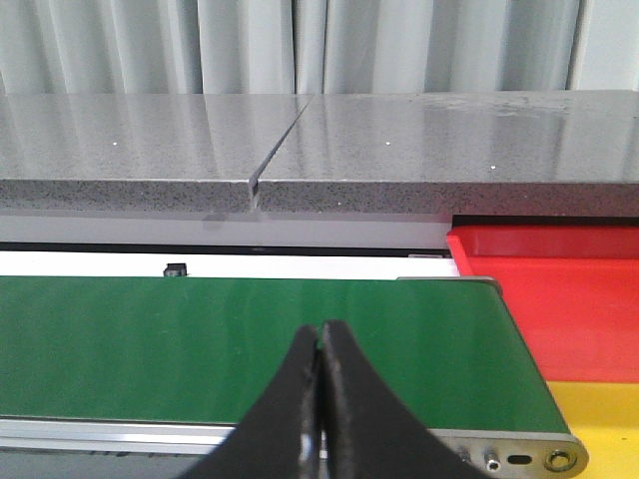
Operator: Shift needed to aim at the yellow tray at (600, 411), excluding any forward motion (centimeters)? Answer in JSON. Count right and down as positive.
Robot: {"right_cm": 18.4, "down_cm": 15.9}
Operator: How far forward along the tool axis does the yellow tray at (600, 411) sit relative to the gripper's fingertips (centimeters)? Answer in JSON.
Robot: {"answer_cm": 16.9}
